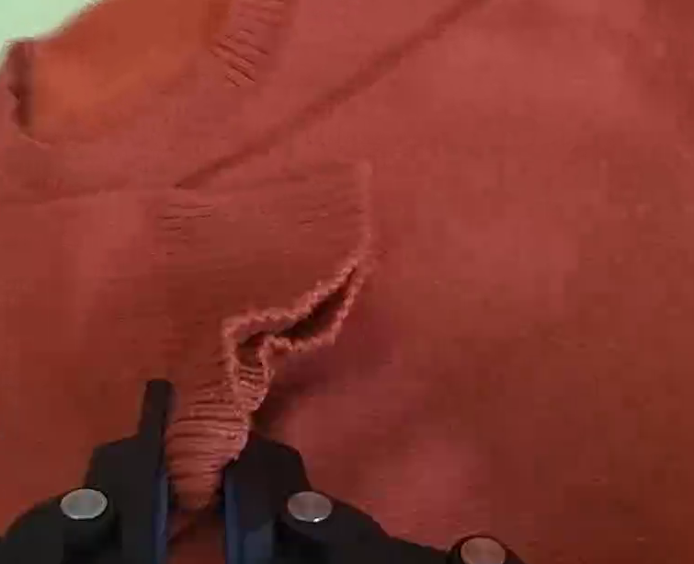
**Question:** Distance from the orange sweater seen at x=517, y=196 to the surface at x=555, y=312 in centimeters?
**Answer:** 3 cm

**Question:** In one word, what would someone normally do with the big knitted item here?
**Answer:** Wear

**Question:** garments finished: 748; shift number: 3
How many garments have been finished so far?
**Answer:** 748 garments

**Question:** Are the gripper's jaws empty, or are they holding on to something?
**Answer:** They are holding a bunched-up piece of ribbed knit fabric.

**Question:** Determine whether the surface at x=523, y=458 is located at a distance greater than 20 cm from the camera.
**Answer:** No

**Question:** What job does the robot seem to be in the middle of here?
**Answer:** Handling or folding a sweater

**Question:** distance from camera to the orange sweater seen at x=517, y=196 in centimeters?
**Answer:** 12 cm

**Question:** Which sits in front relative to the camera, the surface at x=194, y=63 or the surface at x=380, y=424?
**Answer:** The surface at x=380, y=424

